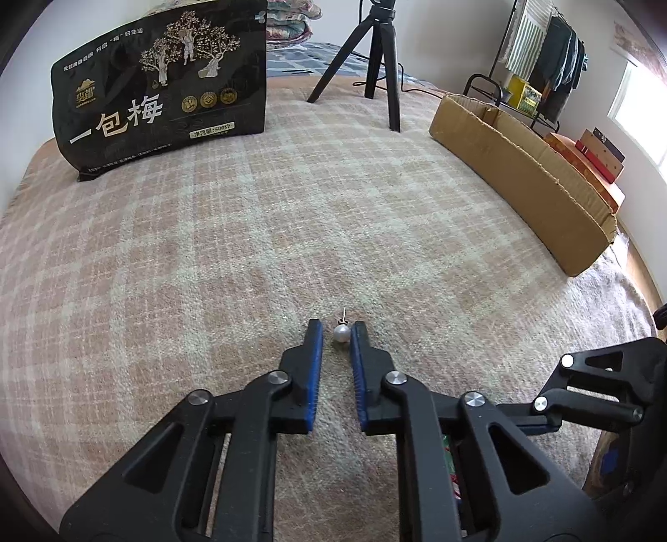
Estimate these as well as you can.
The black tripod @ <389, 69> sits deeper in the scene than the long cardboard box @ <521, 167>, by 6cm.
The checked blanket @ <292, 217> sits 17cm from the camera.
Between the black printed bag @ <163, 92> and the pearl stud earring @ <341, 334>, the greater distance from the camera belongs to the black printed bag.
When pixel <447, 210> and pixel <217, 419> are compared by camera distance, the farther is pixel <447, 210>.
